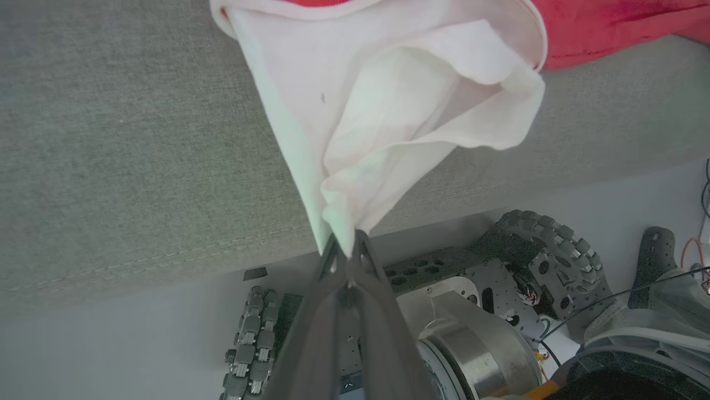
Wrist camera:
**Question:** distance from the spot at (x=165, y=138) to the spot at (x=85, y=128) (cm)? Roughly is fine. Leave out the unit.
**Answer:** 3

**Question:** camera to the spot at (x=165, y=138) distance pls
Measure in cm. Roughly is fine. Leave out the unit.
**Answer:** 13

**Question:** At what distance from the camera does the spot at (x=85, y=128) appear (cm)? Roughly is fine. Leave out the unit.
**Answer:** 12

**Question:** How far apart, point to point, are the spot at (x=165, y=153) and the spot at (x=203, y=80) (cm)? Roughly is fine. Leave out the unit.
**Answer:** 4

**Question:** I'd like the distance from the camera to the spot at (x=131, y=110). Measure in cm. Roughly is fine. Leave out the unit.
**Answer:** 12

**Question:** Camera distance of the spot at (x=250, y=190) (cm)? Roughly is fine. Leave out the unit.
**Answer:** 14

